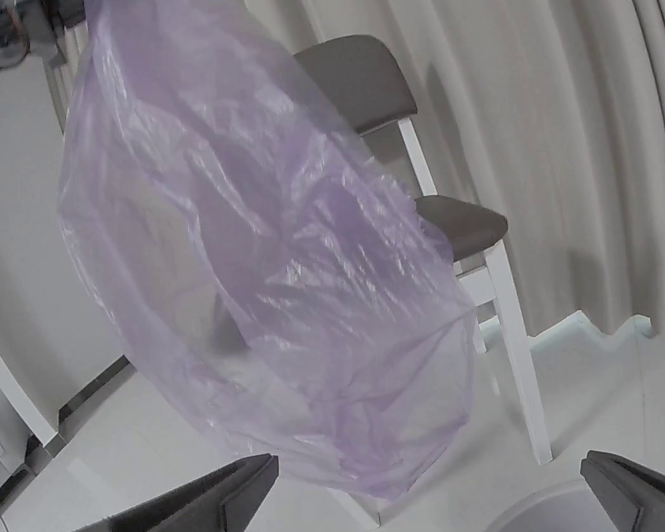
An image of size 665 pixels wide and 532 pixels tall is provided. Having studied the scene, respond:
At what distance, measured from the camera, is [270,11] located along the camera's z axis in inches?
30.74

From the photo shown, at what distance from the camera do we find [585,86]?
1.423 ft

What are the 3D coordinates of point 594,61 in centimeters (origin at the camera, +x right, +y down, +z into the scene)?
(45.3, -40.5, 42.8)

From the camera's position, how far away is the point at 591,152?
453mm

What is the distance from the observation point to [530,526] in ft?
0.672

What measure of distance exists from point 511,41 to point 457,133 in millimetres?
231

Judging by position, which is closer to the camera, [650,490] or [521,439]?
[650,490]

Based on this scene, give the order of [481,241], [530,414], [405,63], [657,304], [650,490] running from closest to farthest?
[650,490] → [481,241] → [530,414] → [657,304] → [405,63]

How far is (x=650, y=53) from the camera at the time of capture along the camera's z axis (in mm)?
311

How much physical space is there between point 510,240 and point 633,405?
42.5 centimetres

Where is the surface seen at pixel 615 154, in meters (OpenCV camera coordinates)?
(0.529, -0.237, 0.467)

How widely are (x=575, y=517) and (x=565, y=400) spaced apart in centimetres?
38.7

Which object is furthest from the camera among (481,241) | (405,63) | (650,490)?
(405,63)

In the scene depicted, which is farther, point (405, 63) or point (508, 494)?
point (405, 63)

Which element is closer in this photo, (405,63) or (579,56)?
(579,56)

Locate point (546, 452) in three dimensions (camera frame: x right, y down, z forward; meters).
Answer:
(0.336, 0.309, 0.407)

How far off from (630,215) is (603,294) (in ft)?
0.589

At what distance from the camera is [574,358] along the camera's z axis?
57.9 centimetres

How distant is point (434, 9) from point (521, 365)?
2.136ft

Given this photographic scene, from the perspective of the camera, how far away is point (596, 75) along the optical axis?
0.438 m

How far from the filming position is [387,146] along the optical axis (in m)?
0.743

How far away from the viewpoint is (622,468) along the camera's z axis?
0.053 metres

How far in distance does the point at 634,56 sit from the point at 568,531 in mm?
679
